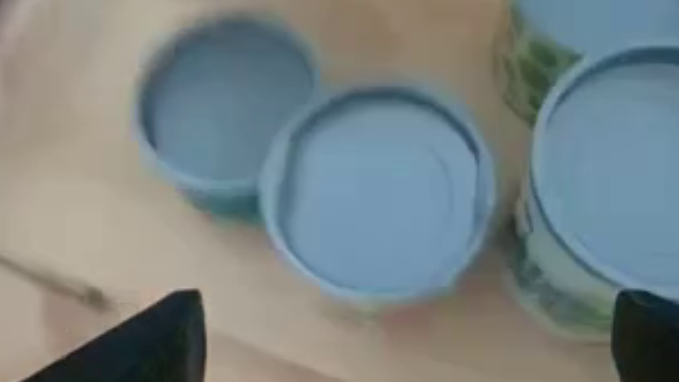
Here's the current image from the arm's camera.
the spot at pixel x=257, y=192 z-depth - 9.6 inches
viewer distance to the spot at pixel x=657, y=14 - 8.8 inches
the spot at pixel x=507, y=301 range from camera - 9.8 inches
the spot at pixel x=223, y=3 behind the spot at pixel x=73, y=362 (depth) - 8.6 inches
